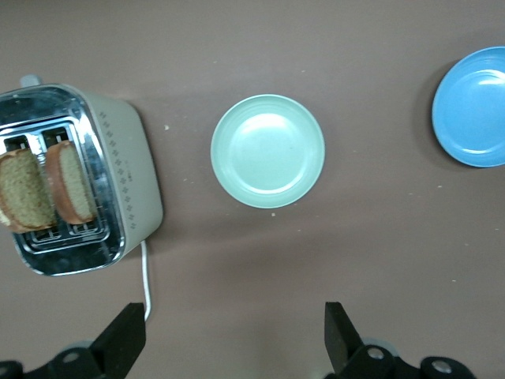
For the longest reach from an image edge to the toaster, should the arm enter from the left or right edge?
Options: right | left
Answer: right
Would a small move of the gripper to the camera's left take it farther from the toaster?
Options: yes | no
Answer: no
